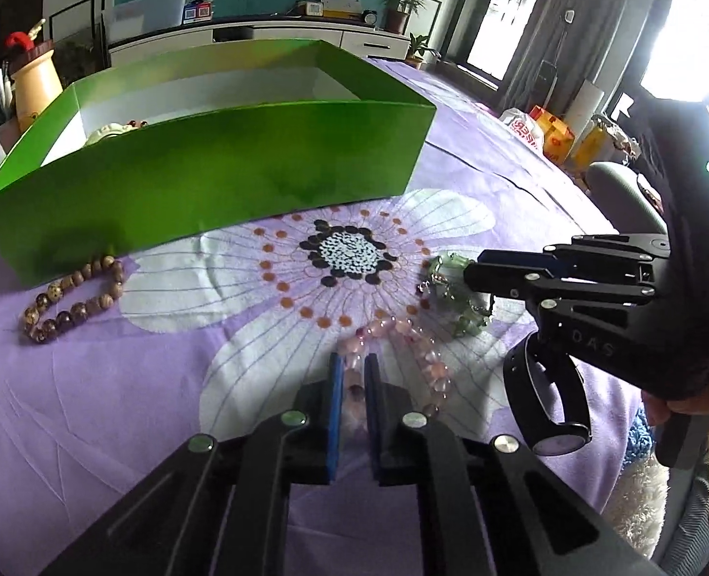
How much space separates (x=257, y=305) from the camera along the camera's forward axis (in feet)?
0.456

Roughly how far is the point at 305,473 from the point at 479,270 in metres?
0.140

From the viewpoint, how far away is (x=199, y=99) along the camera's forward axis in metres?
0.234

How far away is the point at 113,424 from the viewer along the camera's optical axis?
0.291 feet

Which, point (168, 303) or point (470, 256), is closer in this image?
point (168, 303)

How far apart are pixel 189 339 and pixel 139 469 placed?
0.217ft

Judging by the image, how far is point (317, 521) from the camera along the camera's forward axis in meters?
0.090

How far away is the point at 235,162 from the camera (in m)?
0.129

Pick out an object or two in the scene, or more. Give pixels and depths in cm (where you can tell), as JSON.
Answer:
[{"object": "green box", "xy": [215, 171], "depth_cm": 12.7}, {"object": "black watch", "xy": [545, 401]}, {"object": "brown bead bracelet", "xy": [75, 298]}, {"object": "pink bead bracelet", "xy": [420, 347]}, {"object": "tan vase", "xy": [34, 89]}]

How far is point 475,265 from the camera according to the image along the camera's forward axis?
0.164 metres

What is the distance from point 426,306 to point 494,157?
25.4cm

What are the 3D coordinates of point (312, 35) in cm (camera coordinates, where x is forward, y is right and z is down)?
(134.9, -25.3, -155.9)

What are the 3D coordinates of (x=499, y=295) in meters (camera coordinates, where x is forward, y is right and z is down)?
(0.153, 0.081, 0.004)

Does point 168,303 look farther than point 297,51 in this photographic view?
No

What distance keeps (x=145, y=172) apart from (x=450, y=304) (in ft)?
0.568

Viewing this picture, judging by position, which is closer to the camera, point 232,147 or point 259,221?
point 232,147

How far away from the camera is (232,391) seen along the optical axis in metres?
0.114

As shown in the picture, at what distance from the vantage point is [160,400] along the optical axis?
102 millimetres
